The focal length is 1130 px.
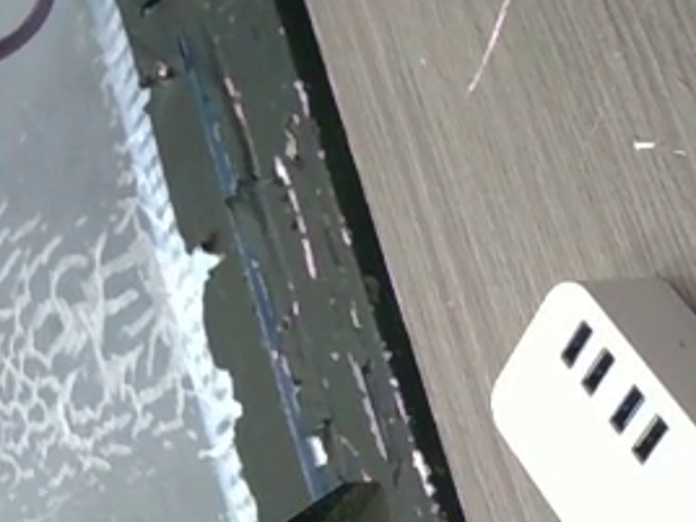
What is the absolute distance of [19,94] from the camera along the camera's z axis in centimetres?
64.1

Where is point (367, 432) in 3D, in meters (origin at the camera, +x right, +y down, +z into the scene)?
(0.008, 0.058, 0.389)

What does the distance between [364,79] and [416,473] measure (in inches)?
5.17

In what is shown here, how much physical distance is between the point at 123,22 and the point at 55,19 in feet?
0.251

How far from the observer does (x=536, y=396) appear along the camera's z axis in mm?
274

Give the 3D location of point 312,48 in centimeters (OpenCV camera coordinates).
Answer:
(-1.0, -7.5, 42.3)

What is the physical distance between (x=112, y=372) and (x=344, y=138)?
0.203 m

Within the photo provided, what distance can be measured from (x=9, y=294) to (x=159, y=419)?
0.610ft

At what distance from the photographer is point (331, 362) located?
40.7 cm

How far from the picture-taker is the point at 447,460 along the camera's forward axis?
0.362 metres

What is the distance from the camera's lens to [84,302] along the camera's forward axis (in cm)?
58.0

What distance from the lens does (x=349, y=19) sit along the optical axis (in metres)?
0.396

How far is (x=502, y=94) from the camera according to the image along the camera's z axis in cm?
33.1

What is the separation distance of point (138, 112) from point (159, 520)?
0.177 meters

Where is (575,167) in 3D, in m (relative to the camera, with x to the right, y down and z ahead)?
(0.062, -0.026, 0.305)

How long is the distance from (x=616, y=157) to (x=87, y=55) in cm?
33.7

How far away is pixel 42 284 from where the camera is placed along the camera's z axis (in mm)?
622

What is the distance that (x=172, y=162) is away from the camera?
500 mm
